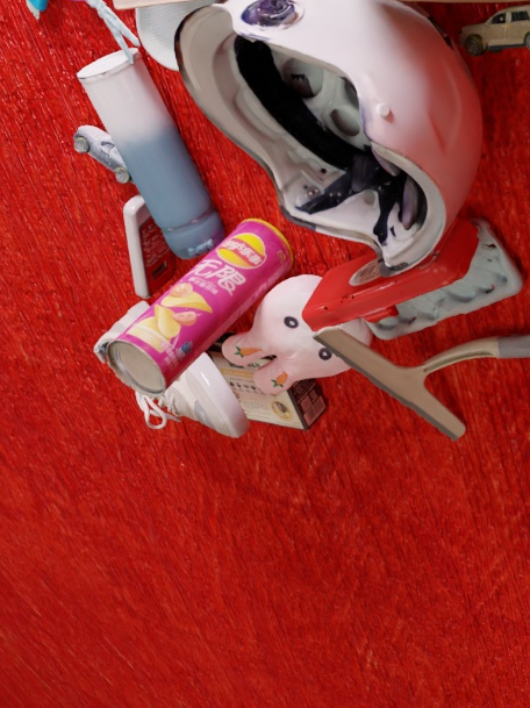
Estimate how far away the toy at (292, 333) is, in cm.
111.0
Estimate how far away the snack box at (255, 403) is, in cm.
122.3
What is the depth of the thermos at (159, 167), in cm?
107.6
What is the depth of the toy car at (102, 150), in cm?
112.4
